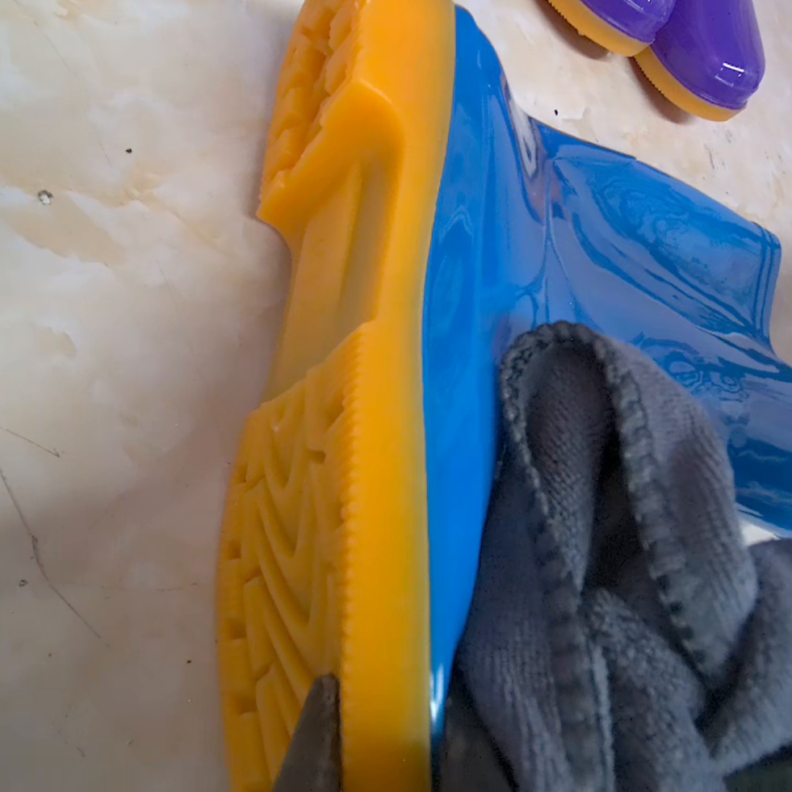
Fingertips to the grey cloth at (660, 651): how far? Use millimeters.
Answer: About 48 millimeters straight-line.
